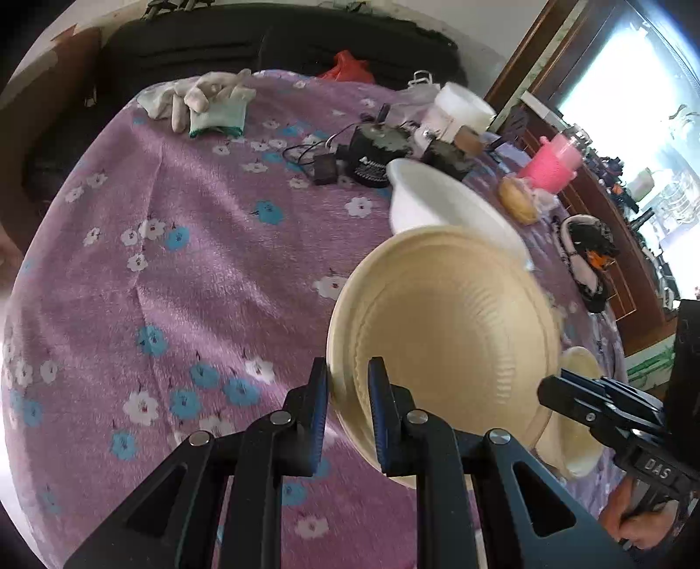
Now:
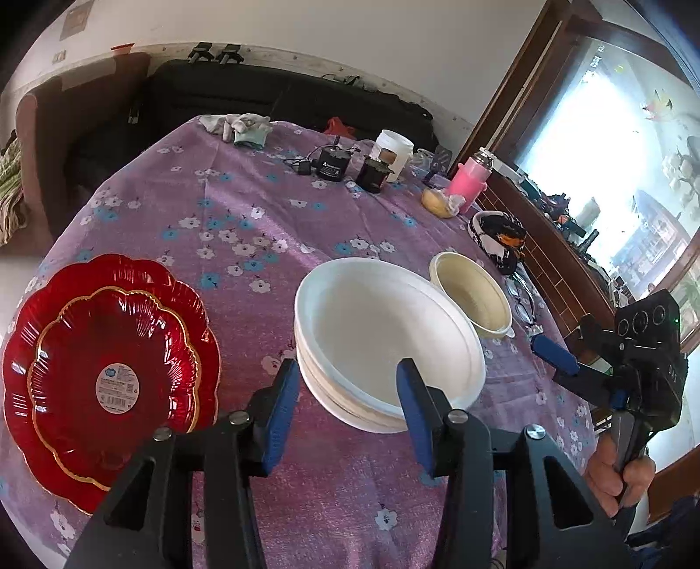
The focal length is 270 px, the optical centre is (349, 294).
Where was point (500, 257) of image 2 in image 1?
[591, 290]
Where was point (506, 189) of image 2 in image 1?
hidden
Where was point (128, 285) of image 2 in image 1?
out of view
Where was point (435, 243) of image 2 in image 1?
hidden
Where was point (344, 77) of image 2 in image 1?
[346, 4]
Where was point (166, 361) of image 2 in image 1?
out of view
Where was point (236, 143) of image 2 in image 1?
[195, 134]
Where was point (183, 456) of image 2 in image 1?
on the gripper
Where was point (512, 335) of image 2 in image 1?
hidden
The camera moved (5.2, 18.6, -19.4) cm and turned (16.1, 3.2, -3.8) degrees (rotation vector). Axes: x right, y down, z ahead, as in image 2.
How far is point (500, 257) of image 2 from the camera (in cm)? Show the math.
Match in image 1: (591, 290)
Lens distortion: too large to triangulate
Depth ≈ 51.0 cm
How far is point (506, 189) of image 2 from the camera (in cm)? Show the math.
Match in image 1: hidden, so can't triangulate
Depth ≈ 114.7 cm
